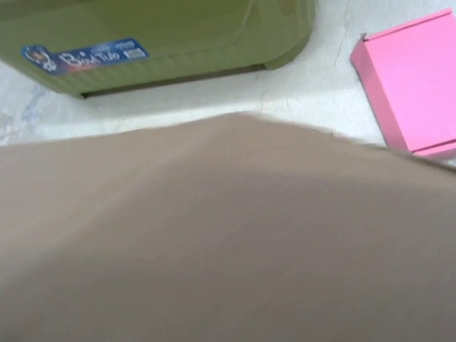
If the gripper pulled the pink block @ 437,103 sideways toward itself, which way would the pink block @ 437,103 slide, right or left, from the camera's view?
left
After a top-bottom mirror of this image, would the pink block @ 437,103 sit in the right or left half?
right
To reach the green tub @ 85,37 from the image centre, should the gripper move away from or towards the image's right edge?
away from
